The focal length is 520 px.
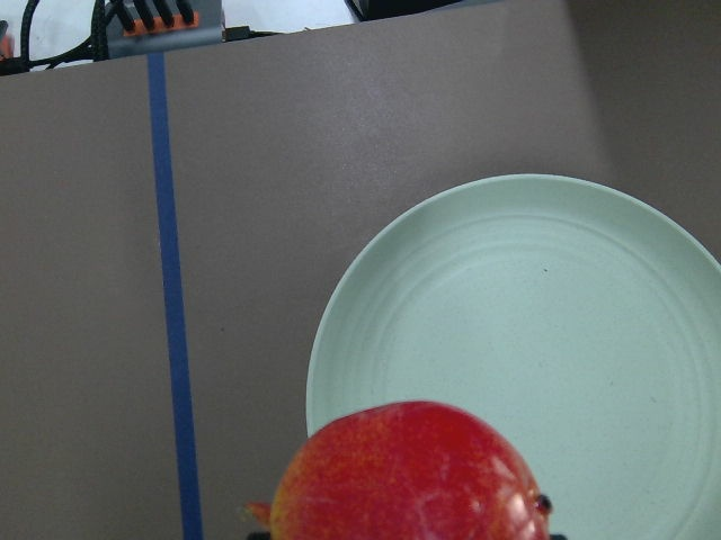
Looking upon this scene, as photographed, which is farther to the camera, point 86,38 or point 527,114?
point 86,38

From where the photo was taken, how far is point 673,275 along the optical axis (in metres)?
0.275

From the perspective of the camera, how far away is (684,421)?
271 mm

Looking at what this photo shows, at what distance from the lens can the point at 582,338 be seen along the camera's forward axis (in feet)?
0.919

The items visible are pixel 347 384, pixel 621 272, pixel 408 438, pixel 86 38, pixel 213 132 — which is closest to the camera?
pixel 408 438

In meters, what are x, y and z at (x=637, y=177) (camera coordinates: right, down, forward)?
(0.159, -0.052, 0.299)

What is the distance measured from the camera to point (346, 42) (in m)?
0.314

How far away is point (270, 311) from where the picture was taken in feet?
0.943

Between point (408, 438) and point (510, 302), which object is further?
point (510, 302)

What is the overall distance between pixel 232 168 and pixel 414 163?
105 millimetres

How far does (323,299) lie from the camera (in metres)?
0.288

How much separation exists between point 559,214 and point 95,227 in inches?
10.19

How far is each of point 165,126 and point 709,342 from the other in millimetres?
323

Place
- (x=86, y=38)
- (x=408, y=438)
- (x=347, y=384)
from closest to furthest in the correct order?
(x=408, y=438), (x=347, y=384), (x=86, y=38)

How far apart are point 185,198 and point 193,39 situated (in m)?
0.154

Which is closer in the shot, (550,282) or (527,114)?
(550,282)

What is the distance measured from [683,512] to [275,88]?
1.039 ft

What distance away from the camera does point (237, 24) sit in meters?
0.415

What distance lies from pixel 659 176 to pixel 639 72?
0.065 metres

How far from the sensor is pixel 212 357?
283 mm

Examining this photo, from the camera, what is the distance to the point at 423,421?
17.2 centimetres

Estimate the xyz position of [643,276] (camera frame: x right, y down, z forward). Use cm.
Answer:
(15.2, 0.4, 27.9)

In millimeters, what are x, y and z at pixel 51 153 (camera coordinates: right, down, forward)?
(-181, -67, 303)
